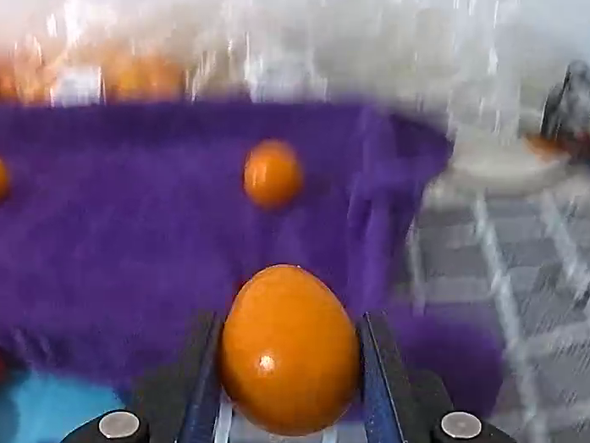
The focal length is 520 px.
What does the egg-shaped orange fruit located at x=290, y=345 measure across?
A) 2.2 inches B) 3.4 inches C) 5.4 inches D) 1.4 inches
D) 1.4 inches
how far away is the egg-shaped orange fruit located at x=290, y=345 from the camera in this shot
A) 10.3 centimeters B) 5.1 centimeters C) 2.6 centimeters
A) 10.3 centimeters
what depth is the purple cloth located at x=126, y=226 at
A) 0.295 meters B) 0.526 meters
A) 0.295 meters
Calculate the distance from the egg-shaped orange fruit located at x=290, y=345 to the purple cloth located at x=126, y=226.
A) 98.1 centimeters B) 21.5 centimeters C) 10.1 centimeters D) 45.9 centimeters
B) 21.5 centimeters
